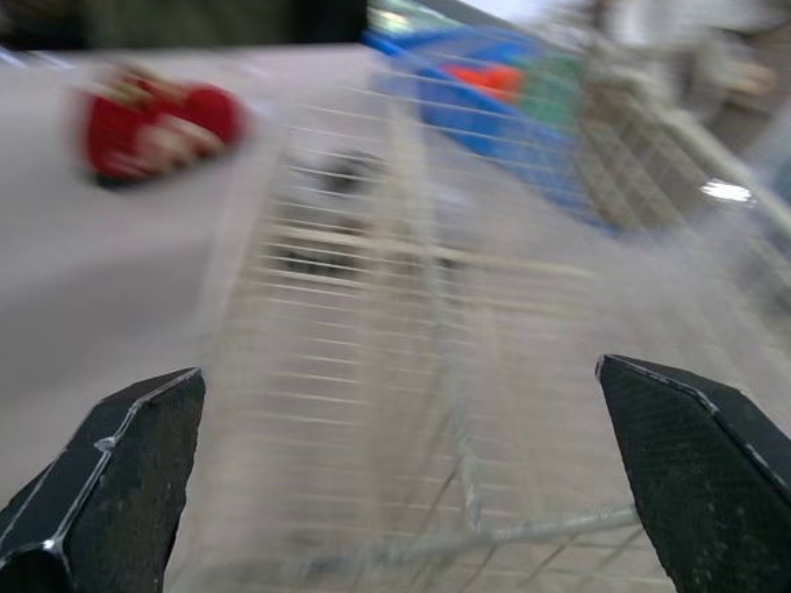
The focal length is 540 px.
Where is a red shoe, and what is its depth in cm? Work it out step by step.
Pixel: (154, 125)
Edge pixels: (83, 142), (230, 94)
Size in the image = √((230 - 83)² + (142 - 94)²) = 155 px
Physical size ≈ 12.5 cm
Depth = focal length · physical size / size in the image = 540 · 12.5 / 155 = 43.5 cm
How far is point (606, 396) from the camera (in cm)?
10.1
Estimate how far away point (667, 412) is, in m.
0.079
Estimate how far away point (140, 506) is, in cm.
7.1
